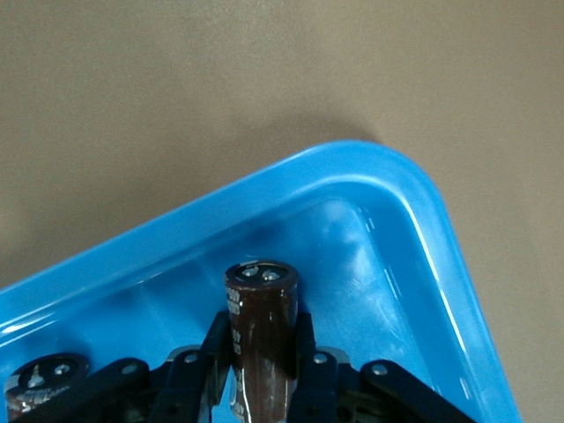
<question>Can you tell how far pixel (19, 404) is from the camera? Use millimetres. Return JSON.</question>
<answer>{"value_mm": 134}</answer>
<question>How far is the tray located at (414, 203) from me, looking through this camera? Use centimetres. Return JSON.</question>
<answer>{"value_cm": 11.5}</answer>
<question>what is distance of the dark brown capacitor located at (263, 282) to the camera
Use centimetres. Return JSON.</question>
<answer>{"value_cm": 12.7}</answer>
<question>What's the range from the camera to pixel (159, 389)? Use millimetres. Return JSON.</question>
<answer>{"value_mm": 108}</answer>
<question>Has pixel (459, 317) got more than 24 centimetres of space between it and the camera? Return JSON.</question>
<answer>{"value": false}</answer>
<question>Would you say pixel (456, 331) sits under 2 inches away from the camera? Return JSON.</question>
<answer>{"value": false}</answer>
